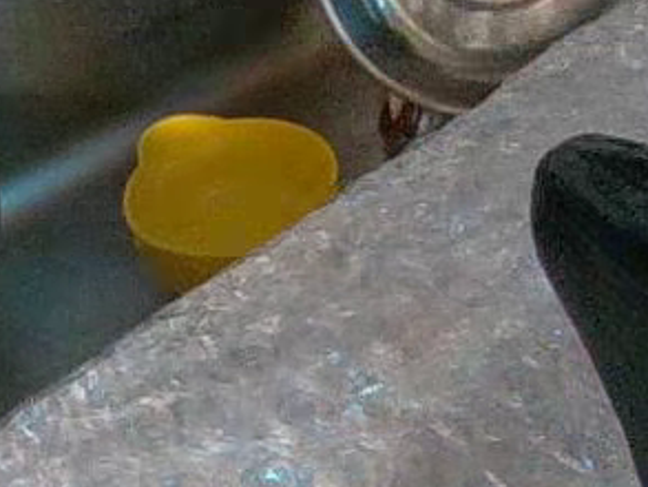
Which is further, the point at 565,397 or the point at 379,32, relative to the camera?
the point at 379,32

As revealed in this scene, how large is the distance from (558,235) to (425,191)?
0.089 meters

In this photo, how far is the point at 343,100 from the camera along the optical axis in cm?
54.0

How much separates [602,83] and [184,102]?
355mm

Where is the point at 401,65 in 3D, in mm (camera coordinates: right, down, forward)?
(37, -86, 433)

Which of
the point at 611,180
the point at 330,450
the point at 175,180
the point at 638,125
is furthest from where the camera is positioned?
the point at 175,180

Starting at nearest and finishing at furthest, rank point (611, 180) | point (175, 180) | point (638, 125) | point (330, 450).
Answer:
point (611, 180), point (330, 450), point (638, 125), point (175, 180)

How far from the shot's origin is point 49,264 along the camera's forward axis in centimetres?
46.2

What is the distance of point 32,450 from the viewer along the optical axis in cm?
15.7

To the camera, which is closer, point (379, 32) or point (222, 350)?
point (222, 350)

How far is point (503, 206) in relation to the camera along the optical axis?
0.618ft

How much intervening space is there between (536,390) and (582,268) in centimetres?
6.4

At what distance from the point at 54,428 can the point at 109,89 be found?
0.372 meters

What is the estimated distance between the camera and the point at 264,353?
168mm

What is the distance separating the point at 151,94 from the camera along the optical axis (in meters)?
0.521

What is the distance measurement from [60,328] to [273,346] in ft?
0.946

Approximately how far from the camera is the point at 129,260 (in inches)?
18.05

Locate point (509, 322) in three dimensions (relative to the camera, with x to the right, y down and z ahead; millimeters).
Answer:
(33, 14, 168)

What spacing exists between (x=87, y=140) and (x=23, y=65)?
61 mm

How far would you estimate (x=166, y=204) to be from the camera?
42.4 centimetres

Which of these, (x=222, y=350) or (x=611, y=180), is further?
(x=222, y=350)

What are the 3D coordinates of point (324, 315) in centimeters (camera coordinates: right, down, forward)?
(0.0, 1.3, 17.3)

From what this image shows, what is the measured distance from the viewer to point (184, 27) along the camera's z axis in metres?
0.516
